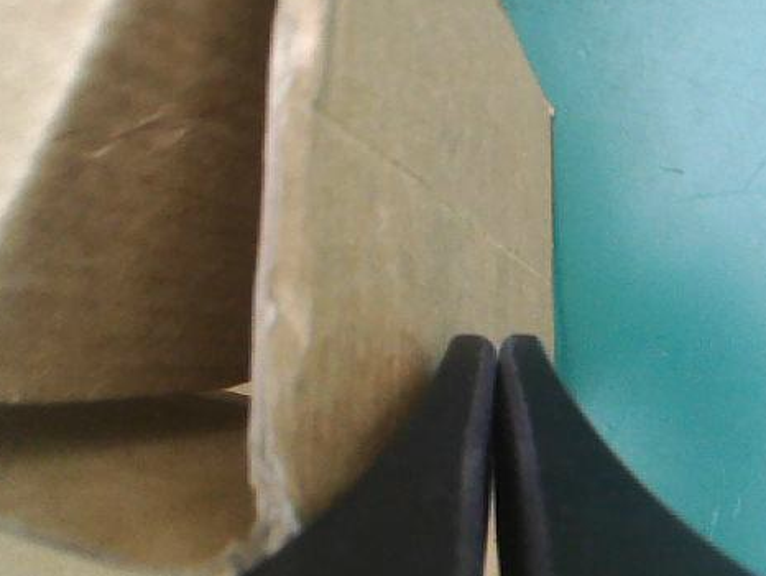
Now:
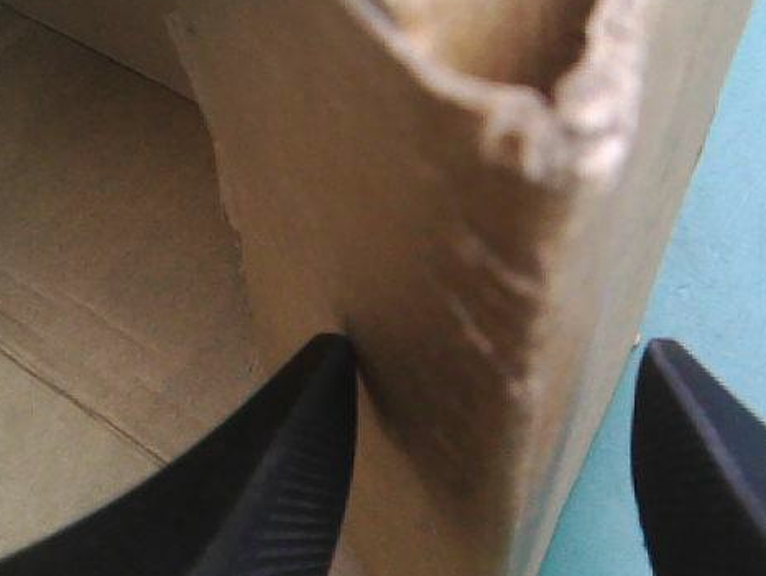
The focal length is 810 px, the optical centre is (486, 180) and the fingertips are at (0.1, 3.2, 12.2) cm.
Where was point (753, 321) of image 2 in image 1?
[646, 65]
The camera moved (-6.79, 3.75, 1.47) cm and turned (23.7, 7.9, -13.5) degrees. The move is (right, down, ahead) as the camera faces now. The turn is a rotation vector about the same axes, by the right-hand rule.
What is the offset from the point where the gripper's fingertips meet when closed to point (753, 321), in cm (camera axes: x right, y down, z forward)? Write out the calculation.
Match in image 1: (646, 65)
Lens distortion: small
Without the rotation = (646, 65) rotated by (-23.7, -7.9, 13.5) degrees = (518, 432)
Parallax in x = 518 - 753 = -235 px
Pixels from centre = 518 - 486 = 32 px
Depth = (focal length × move right - pixels from centre × move ahead) / parallax = (810 × (-6.79) - 32 × 1.47) / (-235) = (-5499.9 - 47.04) / (-235) = -5546.94 / (-235) = 23.6 cm
Right of the camera = (x - centre x) × depth / focal length = (753 - 486) × 23.6 / 810 = 7.8 cm
Down from the camera = (y - centre y) × depth / focal length = (321 - 180) × 23.6 / 810 = 4.1 cm
From the fingertips = (right, down, depth) - fingertips = (7.8, 4.1, 23.6) - (0.1, 3.2, 12.2) = (7.7, 0.9, 11.4) cm
Between the fingers? no
